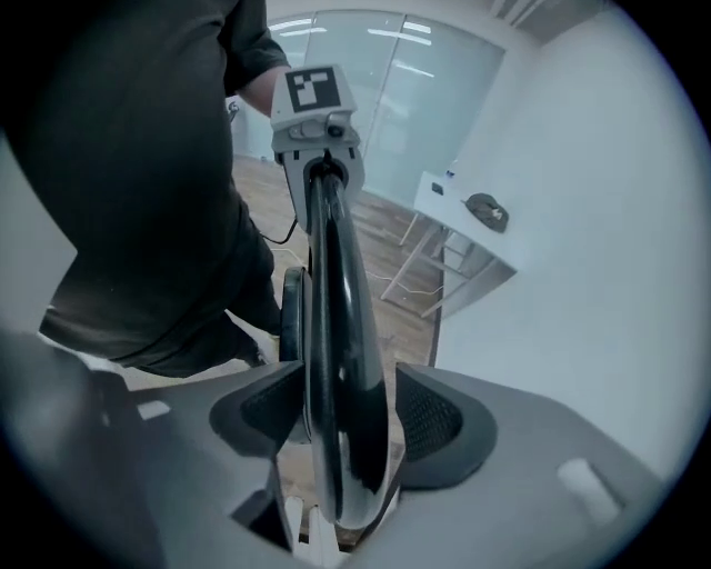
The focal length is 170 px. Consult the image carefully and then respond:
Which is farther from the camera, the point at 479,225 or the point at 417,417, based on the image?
the point at 479,225

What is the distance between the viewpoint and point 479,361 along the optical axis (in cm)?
66.0

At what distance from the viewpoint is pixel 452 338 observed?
950 millimetres

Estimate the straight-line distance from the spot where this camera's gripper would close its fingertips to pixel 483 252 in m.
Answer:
0.99

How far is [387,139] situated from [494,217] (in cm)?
172.8

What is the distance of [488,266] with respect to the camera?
2.477 feet

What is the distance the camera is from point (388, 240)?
175.7 centimetres

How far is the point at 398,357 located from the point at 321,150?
3.768ft

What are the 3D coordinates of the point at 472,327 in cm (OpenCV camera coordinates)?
(68.5, 26.1, 82.6)

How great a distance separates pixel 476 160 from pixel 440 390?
2.44m

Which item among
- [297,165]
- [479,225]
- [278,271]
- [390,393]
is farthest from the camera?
[278,271]

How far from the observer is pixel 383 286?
1.37 metres

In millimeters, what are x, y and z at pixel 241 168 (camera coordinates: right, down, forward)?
(-1832, -1868, 2157)

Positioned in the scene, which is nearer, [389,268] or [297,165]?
[297,165]

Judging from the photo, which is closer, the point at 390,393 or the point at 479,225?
the point at 479,225

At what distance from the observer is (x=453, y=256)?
145.8cm

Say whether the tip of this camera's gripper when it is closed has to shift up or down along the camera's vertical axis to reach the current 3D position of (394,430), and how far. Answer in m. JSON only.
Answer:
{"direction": "down", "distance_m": 0.816}

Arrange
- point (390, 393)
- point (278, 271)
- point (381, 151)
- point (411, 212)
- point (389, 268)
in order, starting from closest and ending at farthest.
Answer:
1. point (390, 393)
2. point (278, 271)
3. point (389, 268)
4. point (381, 151)
5. point (411, 212)

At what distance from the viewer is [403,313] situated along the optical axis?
124.4 centimetres

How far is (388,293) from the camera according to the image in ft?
4.11

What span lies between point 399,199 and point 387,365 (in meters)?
2.17

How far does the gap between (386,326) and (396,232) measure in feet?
3.81

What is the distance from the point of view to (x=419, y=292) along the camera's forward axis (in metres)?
1.39

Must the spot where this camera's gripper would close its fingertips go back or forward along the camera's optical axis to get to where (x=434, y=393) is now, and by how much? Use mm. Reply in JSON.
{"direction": "back", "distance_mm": 42}

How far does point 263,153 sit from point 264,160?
0.15 meters

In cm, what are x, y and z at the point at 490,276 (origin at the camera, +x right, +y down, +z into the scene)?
(82.6, -3.3, 84.5)

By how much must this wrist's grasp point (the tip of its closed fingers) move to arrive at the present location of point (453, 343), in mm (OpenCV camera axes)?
(630, 332, 807)
